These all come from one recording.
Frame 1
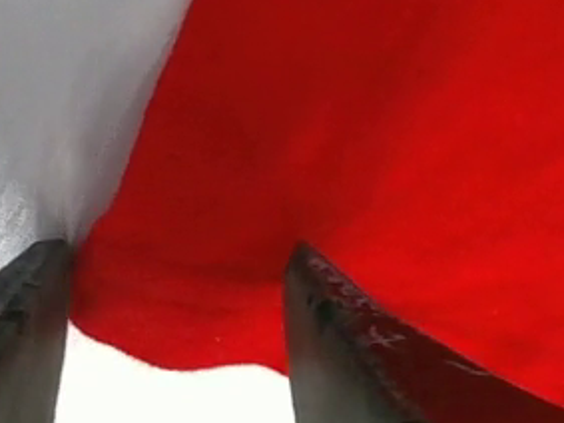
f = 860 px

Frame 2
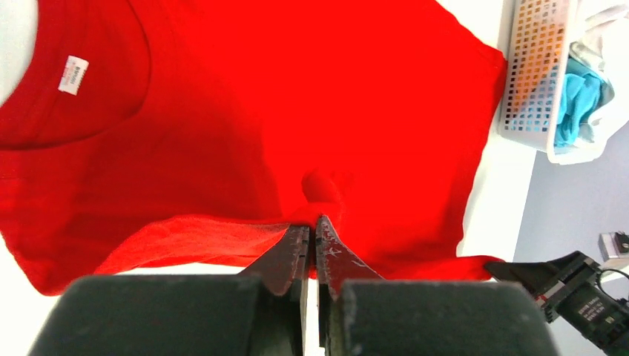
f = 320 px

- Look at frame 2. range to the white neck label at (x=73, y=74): 24.0 centimetres.
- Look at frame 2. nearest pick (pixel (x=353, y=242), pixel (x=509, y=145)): Pixel (x=353, y=242).
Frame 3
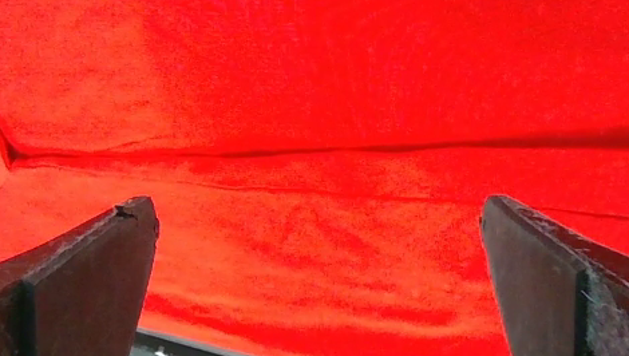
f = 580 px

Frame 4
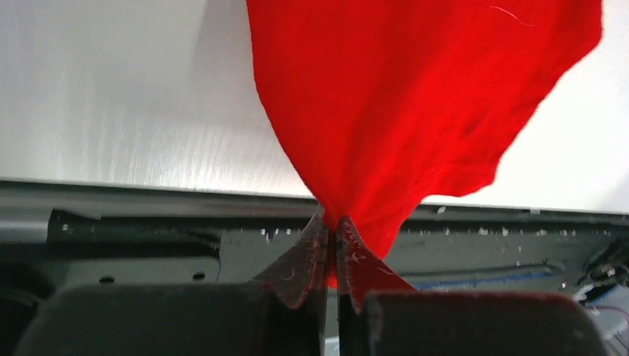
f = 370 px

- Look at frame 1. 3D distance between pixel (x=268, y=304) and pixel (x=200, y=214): 2.6 centimetres.
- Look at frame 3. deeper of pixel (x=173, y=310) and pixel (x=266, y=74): Pixel (x=173, y=310).
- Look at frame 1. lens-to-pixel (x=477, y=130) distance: 14.3 centimetres.
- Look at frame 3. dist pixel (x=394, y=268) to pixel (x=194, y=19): 14.0 centimetres.
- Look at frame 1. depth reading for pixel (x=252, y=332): 16.5 centimetres.
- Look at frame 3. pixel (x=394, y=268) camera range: 26.0 centimetres.
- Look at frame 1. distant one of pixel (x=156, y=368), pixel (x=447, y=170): Pixel (x=156, y=368).
